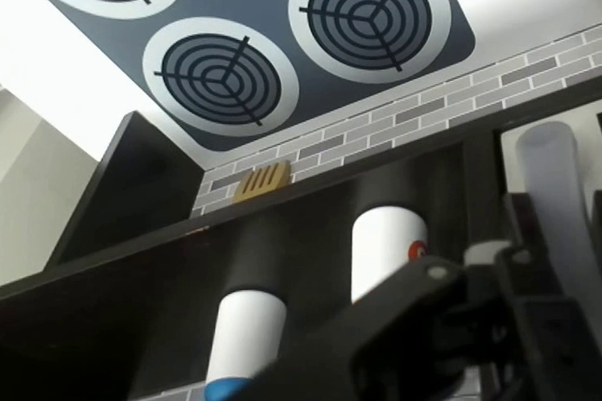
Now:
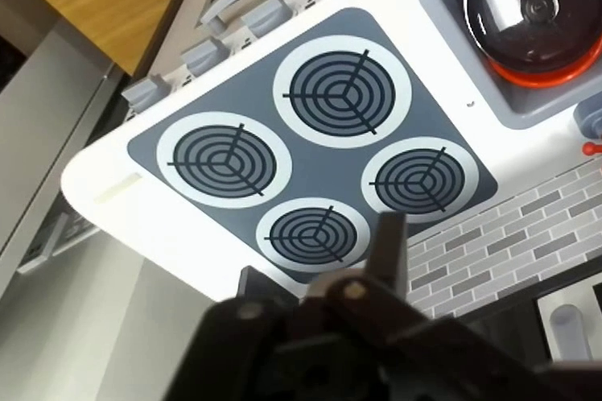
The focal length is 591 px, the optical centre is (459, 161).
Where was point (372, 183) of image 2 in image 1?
[303, 9]
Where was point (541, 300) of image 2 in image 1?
[507, 135]
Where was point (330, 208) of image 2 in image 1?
[244, 41]
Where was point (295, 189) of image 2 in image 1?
[195, 1]
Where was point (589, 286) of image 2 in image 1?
[591, 114]
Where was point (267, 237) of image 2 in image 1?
[158, 72]
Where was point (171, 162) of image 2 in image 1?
out of view
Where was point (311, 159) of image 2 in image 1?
out of view
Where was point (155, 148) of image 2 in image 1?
out of view
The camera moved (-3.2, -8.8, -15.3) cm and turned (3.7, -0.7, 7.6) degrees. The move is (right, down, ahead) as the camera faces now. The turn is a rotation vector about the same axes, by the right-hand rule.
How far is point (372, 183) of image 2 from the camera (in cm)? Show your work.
Same point in image 1: (303, 9)
Lens distortion: small
Without the rotation = (303, 9) rotated by (-3.7, 0.7, -7.6) degrees = (297, 70)
Parallax in y = 70 − 183 = -113 px
Pixels from centre = 70 − 161 = -91 px
Depth = (focal length × move down − pixels from centre × move ahead) ÷ parallax = (591 × (-8.8) − (-91) × (-15.3)) ÷ (-113) = (-5200.8 − 1392.3) ÷ (-113) = -6593.1 ÷ (-113) = 58.3 cm
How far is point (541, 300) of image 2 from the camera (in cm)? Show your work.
Same point in image 1: (507, 135)
Lens distortion: small
Without the rotation = (507, 135) rotated by (-3.7, 0.7, -7.6) degrees = (513, 166)
Parallax in y = 166 − 300 = -134 px
Pixels from centre = 166 − 161 = 5 px
Depth = (focal length × move down − pixels from centre × move ahead) ÷ parallax = (591 × (-8.8) − 5 × (-15.3)) ÷ (-134) = (-5200.8 − (-76.5)) ÷ (-134) = -5124.3 ÷ (-134) = 38.2 cm
